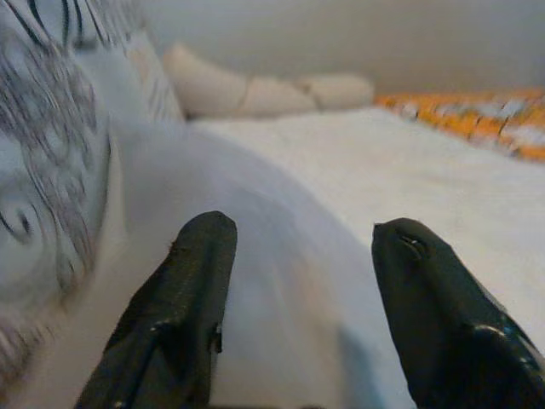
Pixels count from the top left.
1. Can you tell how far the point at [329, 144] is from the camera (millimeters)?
857 millimeters
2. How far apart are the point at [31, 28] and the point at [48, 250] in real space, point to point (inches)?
4.5 inches
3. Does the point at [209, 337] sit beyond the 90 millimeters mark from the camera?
No
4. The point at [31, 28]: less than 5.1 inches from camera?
No
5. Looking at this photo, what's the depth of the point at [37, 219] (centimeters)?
14.8 centimeters
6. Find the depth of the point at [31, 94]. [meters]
0.162 meters
